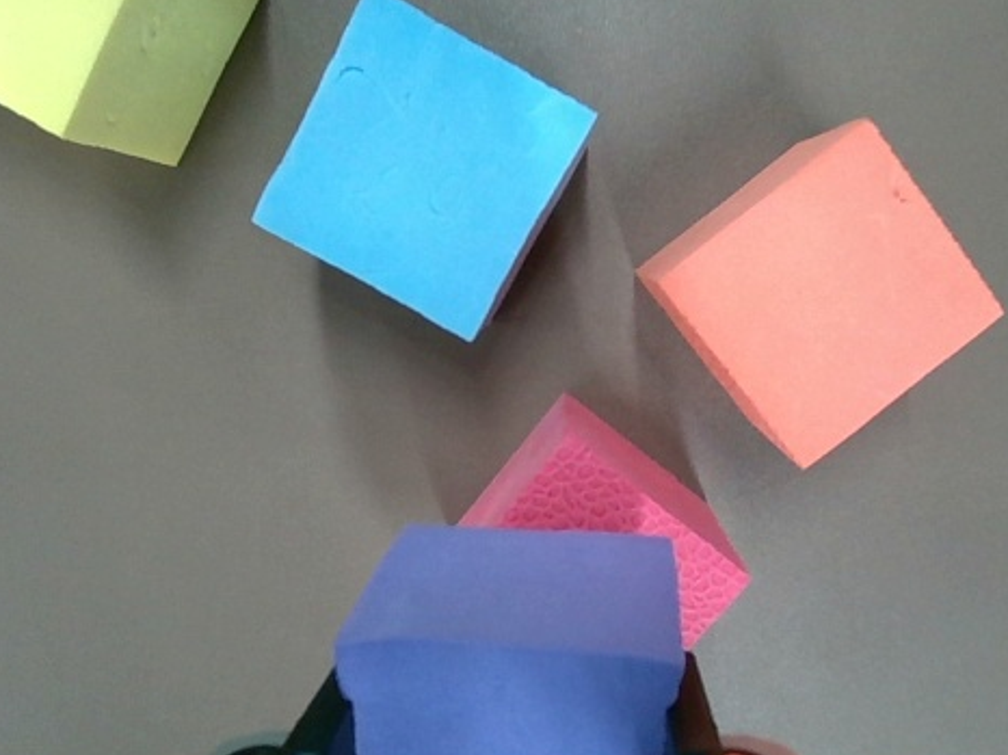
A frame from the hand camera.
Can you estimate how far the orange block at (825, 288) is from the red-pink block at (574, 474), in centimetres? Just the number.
7.5
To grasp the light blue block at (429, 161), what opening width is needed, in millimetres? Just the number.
59
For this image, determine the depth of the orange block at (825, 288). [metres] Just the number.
0.199
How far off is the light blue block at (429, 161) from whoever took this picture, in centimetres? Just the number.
19.4
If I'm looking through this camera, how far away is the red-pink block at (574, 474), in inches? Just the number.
8.1
